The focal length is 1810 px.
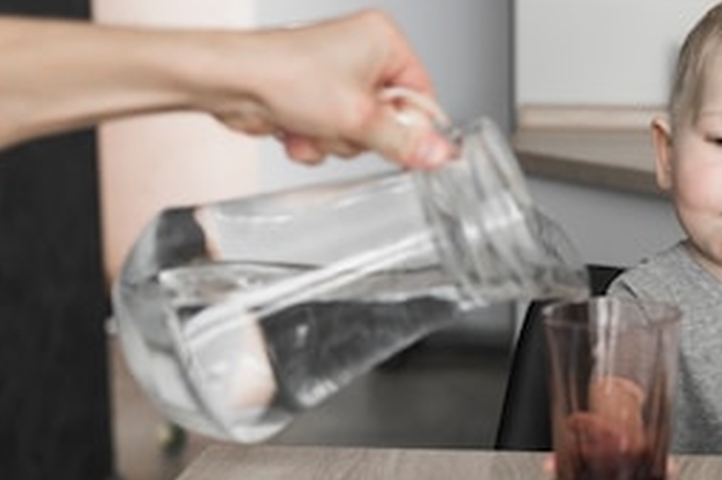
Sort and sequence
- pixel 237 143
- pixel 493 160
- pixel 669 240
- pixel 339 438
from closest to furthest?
pixel 493 160 → pixel 669 240 → pixel 339 438 → pixel 237 143

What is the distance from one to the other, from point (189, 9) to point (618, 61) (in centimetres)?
204

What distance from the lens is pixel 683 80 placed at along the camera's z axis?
5.65 ft

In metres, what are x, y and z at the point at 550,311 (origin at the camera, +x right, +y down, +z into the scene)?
(0.11, 0.04, 1.08)

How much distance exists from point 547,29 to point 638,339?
1872mm

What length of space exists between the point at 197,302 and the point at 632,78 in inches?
76.2

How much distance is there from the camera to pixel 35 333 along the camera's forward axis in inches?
125

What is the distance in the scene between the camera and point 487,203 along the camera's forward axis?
1011 mm

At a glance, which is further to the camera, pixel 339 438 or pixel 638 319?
pixel 339 438

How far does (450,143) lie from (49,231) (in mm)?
2318

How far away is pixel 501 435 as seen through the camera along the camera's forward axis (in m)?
1.58

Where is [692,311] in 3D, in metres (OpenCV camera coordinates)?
(0.32, 0.07, 1.72)

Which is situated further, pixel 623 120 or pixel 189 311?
pixel 623 120

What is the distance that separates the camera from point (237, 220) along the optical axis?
3.40 ft

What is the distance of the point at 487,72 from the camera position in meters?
3.70

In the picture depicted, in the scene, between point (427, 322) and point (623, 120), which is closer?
point (427, 322)

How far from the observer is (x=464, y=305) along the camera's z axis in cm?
103

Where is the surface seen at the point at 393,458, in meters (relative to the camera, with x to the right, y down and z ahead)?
(0.02, 0.16, 1.30)

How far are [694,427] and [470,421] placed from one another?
7.89 ft

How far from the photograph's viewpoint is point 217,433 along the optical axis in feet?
3.36

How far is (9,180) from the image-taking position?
3073 millimetres

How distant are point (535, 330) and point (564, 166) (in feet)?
3.20

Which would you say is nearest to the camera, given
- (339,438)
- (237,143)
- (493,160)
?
(493,160)
